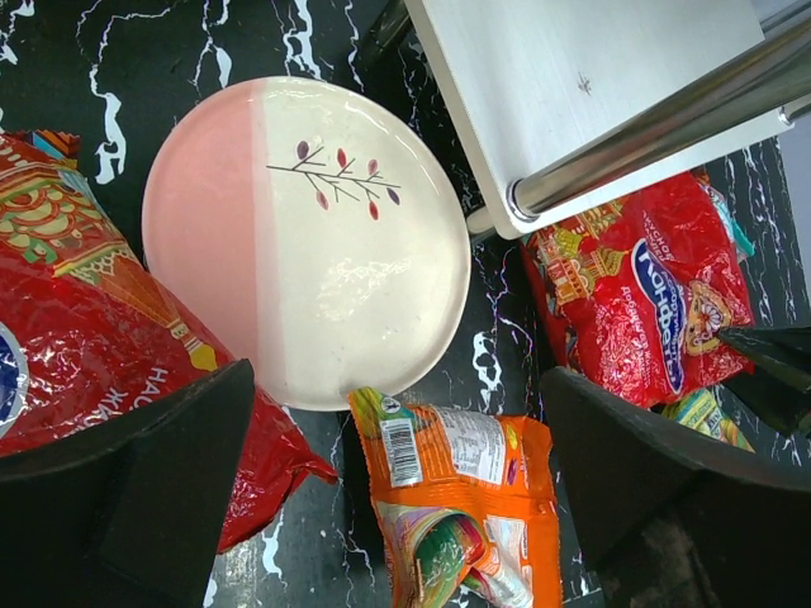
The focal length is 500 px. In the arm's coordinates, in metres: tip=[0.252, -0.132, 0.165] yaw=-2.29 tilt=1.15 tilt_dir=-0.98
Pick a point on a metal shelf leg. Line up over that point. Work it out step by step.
Metal shelf leg: at (672, 128)
Spot straight below the gripper: (270, 391)
Offset right in the image ≈ 0.133 m
Offset up in the image ≈ 0.118 m
Image right, in the arm's axes = (cos(yaw), sin(yaw)) = (cos(-2.29), sin(-2.29)) = (-0.659, -0.752)
Image up, in the arm's axes = (-sin(yaw), cos(yaw)) = (0.752, -0.659)
Move = offset right × image right + offset up × image up = 0.133 × (-0.659, -0.752) + 0.118 × (0.752, -0.659) = (0.001, -0.178) m
New position = tip + move = (0.252, -0.132) + (0.001, -0.178) = (0.253, -0.310) m
Length of the move = √(0.001² + (-0.178)²) = 0.178 m
Lined up before the move (within 0.02 m)? 0.178 ≥ 0.02, so no
